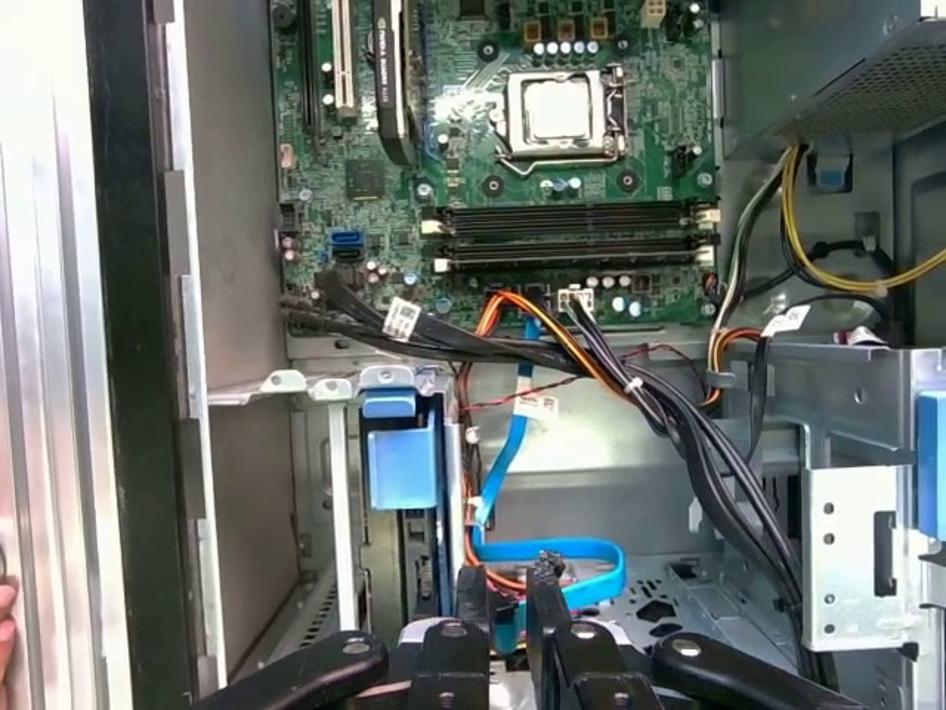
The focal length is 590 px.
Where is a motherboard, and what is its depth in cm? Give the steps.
Pixel: (478, 148)
Endpoints: (278, 164), (714, 164)
Size in pixels = 714 − 278 = 436 px
Real size ≈ 24.2 cm
Distance from the camera = focal length × real size ÷ size in pixels = 590 × 24.2 ÷ 436 = 32.7 cm
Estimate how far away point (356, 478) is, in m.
0.20
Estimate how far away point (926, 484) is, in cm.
18.3
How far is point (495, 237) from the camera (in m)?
0.32
